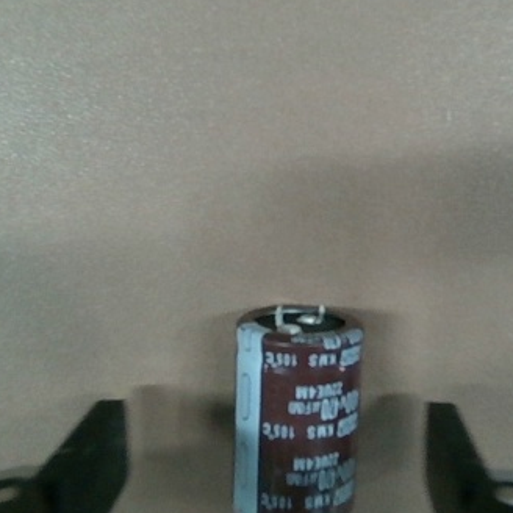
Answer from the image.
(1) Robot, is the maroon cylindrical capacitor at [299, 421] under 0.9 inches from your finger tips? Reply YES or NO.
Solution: NO
